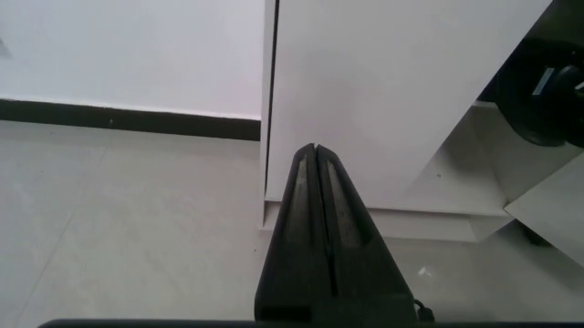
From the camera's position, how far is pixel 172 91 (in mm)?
712

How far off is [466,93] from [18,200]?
894mm

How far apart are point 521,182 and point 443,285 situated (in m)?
0.278

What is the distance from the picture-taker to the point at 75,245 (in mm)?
614

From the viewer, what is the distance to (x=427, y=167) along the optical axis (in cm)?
64.8

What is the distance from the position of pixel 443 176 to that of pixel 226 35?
54.8 centimetres

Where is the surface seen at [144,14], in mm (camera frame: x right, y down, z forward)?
(-287, -304, 577)

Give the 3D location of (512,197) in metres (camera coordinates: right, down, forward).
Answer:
(0.459, 0.061, 0.605)

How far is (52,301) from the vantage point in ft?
1.814

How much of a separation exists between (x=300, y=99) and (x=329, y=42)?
3.21 inches

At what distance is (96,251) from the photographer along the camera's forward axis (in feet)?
2.011

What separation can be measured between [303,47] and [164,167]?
549 mm

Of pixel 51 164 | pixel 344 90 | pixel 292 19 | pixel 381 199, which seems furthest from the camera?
pixel 51 164

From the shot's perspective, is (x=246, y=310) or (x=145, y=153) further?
(x=145, y=153)

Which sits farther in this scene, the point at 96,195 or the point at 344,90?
the point at 96,195

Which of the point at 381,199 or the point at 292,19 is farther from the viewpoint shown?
the point at 381,199

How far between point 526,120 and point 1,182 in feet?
3.350

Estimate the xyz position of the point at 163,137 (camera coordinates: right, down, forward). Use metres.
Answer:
(-0.337, -0.082, 0.785)

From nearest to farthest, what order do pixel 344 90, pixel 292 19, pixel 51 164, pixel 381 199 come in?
pixel 292 19
pixel 344 90
pixel 381 199
pixel 51 164

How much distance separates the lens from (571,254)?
1.872 ft

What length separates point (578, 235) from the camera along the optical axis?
53.7 cm

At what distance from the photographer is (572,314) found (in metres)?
0.650

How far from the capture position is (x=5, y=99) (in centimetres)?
72.3
